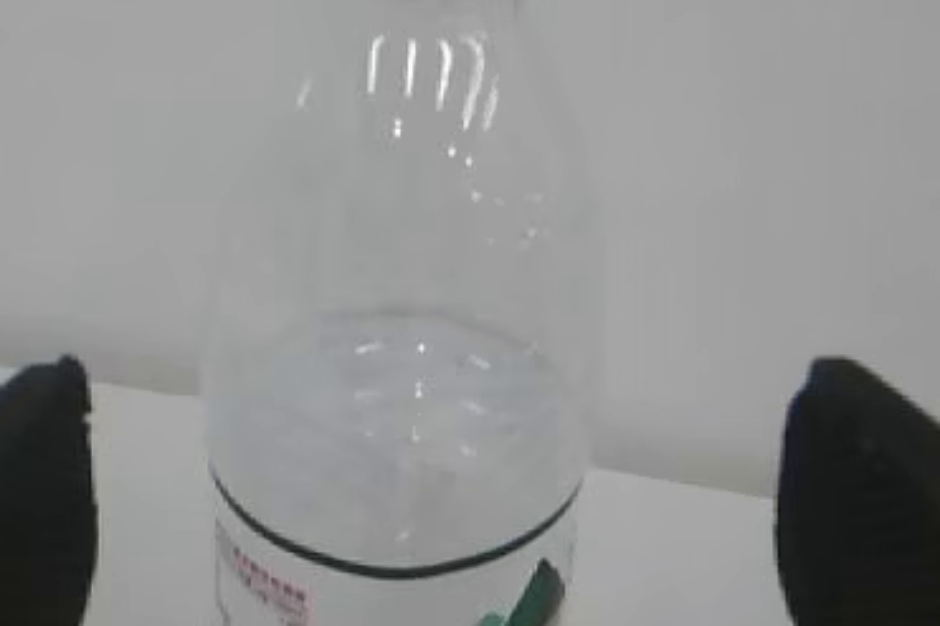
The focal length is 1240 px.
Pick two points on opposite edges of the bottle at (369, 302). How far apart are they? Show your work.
Real size ≈ 12.7 cm
Endpoints: (216, 302), (599, 302)
Size in pixels = 599 - 216 = 383 px
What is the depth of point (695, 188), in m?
0.362
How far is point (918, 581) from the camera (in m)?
0.090
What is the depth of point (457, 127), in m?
0.369
